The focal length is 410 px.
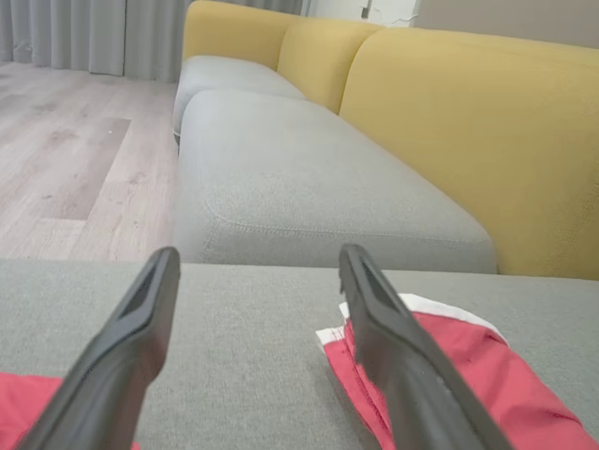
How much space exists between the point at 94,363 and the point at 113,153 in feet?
6.028

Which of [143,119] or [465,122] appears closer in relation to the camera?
[465,122]

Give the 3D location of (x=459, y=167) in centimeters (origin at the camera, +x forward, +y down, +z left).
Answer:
(97.1, -12.9, -35.9)

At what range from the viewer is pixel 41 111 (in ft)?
6.747

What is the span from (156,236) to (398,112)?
2.632ft

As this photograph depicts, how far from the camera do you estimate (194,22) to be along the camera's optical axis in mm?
2603

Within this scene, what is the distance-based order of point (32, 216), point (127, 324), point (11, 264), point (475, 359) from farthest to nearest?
point (32, 216), point (11, 264), point (475, 359), point (127, 324)

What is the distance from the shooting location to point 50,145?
164.4 centimetres

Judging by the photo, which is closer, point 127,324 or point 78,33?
point 127,324

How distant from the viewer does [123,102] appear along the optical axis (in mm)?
2531

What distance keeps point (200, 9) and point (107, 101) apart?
841 millimetres

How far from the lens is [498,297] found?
502 millimetres

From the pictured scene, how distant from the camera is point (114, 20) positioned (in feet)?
10.429

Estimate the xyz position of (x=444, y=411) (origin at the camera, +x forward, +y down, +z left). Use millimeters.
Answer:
(65, 28, -22)

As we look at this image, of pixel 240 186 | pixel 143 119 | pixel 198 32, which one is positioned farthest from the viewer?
pixel 198 32

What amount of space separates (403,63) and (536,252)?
73.0 centimetres

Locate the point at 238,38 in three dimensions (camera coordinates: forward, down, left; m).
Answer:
(2.663, -1.222, 0.398)

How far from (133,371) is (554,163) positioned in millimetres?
832

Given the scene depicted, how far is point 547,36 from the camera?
1.166 meters

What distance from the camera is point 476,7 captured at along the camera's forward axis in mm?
1447

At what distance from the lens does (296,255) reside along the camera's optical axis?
65.5cm

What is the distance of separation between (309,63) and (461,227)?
1.500m

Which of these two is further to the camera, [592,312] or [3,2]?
[3,2]
